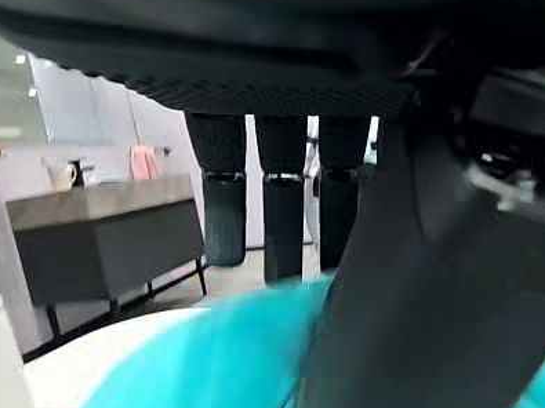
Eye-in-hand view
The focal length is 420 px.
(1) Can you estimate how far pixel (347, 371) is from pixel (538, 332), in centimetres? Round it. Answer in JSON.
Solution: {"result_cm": 3}
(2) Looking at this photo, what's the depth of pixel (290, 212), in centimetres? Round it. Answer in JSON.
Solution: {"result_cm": 15}
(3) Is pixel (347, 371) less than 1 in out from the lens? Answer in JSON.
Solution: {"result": false}
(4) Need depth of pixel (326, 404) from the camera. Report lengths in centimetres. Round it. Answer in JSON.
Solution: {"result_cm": 8}
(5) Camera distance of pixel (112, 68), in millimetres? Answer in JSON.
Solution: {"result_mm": 63}
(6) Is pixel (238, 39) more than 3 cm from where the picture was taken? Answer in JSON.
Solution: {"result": true}
